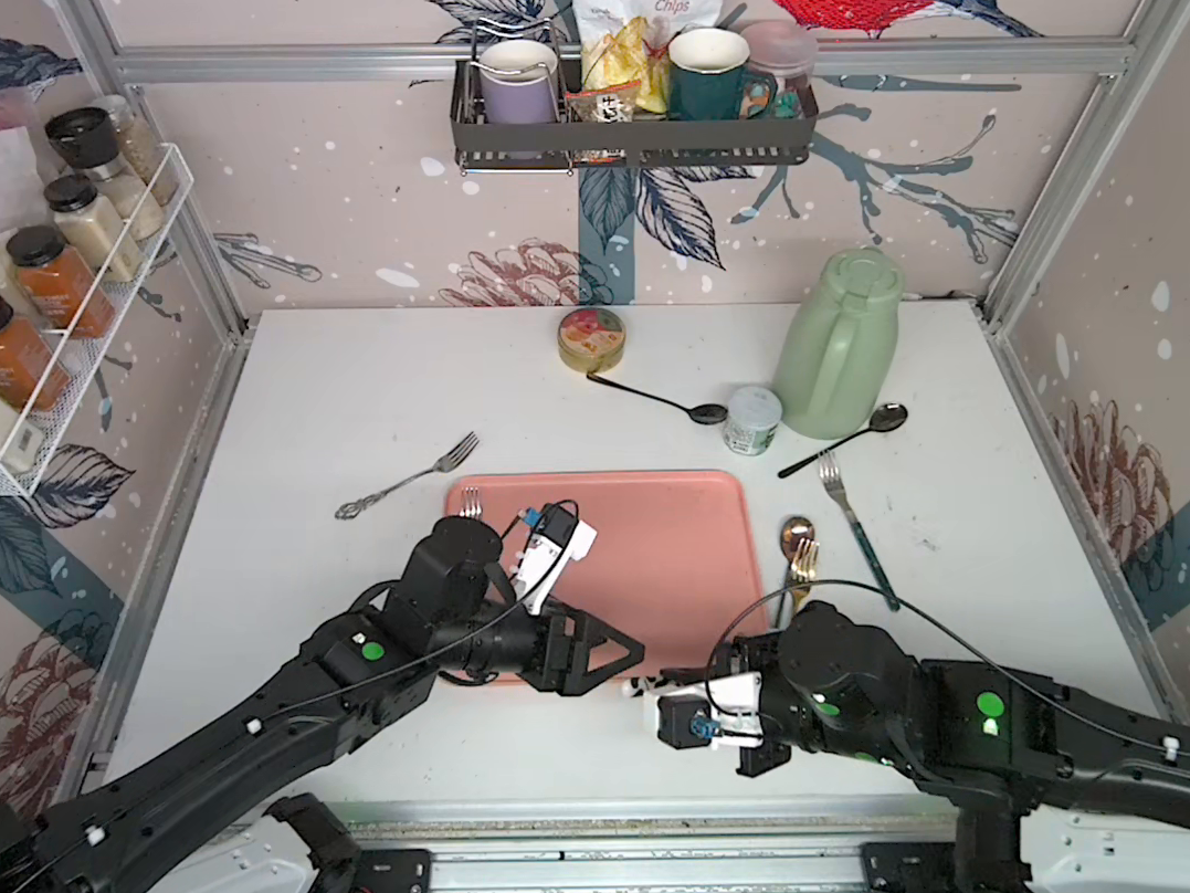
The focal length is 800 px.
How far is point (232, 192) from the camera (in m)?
1.108
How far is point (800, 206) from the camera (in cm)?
118.2
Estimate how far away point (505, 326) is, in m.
1.241
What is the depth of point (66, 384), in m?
0.730
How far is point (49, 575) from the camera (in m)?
0.852
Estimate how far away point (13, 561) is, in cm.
80.0
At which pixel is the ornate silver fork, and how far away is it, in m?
(441, 466), 1.062 m
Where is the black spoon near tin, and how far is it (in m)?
(702, 412), 1.114 m
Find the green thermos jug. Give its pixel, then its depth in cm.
(836, 352), 91.9 cm
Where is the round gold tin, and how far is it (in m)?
(590, 342), 1.156 m
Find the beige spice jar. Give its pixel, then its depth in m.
(91, 229), 0.774 m
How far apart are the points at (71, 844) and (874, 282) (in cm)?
86.3
